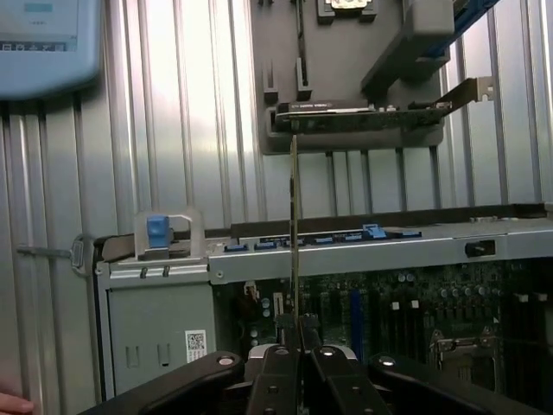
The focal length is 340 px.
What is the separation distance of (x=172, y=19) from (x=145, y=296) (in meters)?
0.320

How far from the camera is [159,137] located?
1.241 ft

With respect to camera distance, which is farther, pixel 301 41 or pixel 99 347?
pixel 301 41

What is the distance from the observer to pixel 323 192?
38.2 cm

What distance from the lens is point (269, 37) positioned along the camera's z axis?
1.230 ft

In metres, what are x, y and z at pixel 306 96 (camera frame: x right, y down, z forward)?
(0.033, -0.124, 0.365)

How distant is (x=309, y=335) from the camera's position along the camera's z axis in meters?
0.126

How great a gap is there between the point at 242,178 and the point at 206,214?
57 mm

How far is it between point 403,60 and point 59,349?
0.458 meters

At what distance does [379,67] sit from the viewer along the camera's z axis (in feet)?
1.046

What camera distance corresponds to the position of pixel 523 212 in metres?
0.355

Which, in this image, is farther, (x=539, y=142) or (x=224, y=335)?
(x=539, y=142)

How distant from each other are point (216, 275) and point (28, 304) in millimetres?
292

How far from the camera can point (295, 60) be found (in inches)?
14.72

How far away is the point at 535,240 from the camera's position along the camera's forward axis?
0.216 metres

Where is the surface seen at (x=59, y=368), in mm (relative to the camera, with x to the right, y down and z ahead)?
(-240, 174, 373)

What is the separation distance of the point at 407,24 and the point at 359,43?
13.4cm

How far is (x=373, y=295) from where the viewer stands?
0.362 m

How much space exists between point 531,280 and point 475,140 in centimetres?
16.5

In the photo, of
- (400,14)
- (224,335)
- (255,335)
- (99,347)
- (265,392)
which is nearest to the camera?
(265,392)

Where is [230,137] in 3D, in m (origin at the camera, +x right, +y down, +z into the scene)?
(-0.051, -0.083, 0.380)

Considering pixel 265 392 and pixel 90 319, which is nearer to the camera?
pixel 265 392

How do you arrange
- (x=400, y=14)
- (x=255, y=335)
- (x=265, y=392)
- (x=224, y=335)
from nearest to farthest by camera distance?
(x=265, y=392) < (x=224, y=335) < (x=255, y=335) < (x=400, y=14)
